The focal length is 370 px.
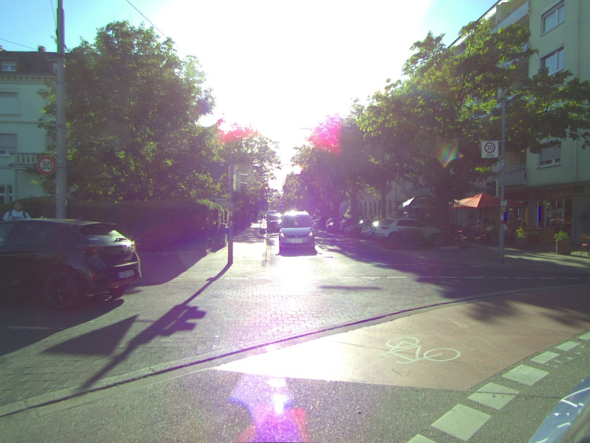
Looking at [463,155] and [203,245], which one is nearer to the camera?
[203,245]

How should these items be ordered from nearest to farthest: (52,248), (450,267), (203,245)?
(52,248)
(450,267)
(203,245)

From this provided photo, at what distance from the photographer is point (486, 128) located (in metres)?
15.4

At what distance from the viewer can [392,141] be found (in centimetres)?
1965

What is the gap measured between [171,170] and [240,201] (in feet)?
122

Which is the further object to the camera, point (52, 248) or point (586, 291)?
point (586, 291)

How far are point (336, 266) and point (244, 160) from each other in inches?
1600

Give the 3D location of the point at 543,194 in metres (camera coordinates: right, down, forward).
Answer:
(15.78, -1.68, 24.08)

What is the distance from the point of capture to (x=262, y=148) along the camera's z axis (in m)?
49.7

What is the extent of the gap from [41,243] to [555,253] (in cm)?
1798

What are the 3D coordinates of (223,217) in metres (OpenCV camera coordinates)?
(-3.71, -0.20, 18.77)

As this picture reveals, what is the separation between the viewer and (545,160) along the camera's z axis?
2421 centimetres

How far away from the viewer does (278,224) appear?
1859 cm

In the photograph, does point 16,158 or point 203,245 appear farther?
point 16,158

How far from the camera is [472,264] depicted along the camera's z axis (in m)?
12.7

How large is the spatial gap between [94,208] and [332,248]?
10.2 m

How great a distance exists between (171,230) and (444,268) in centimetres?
906

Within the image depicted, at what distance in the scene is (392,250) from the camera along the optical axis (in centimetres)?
1768

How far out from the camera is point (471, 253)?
15.9 m

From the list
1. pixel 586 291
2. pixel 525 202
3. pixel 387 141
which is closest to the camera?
pixel 586 291

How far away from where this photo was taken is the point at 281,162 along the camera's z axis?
178ft

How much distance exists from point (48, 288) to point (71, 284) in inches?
14.7

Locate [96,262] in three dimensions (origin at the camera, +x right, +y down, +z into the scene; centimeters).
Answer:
(-321, 64, 579)
